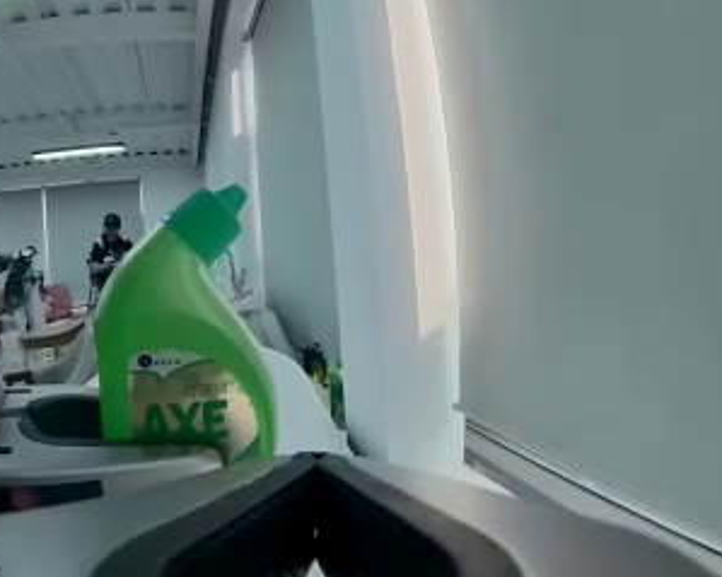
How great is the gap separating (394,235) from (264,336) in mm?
993

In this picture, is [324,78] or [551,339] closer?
[551,339]

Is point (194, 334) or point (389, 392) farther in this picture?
point (389, 392)

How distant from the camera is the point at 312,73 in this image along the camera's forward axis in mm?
1226

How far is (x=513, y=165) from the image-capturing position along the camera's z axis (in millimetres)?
547

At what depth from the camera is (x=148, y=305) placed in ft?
0.443

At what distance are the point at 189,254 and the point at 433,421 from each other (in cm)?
68.4

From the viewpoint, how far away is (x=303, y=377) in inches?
40.17

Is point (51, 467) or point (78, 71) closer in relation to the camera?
point (51, 467)

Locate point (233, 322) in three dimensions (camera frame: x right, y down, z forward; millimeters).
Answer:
(-57, 16, 157)

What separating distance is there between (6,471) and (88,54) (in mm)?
3501

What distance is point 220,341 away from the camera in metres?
0.150

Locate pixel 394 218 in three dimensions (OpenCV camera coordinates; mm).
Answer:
(63, -128, 659)

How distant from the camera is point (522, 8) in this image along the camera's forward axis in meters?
0.455

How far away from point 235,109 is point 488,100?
199.1 centimetres

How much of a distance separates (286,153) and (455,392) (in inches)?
50.59

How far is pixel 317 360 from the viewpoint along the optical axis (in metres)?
1.404

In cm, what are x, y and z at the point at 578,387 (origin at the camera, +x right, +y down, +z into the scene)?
(31.2, 14.0, 48.3)

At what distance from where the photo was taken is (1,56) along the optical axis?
67.94 inches

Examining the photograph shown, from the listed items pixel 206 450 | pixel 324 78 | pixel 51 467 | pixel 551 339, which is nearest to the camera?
pixel 51 467

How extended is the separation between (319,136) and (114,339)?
1232 mm

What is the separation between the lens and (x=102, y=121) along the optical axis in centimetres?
315.5

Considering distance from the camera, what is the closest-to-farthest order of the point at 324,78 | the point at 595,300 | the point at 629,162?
the point at 629,162, the point at 595,300, the point at 324,78
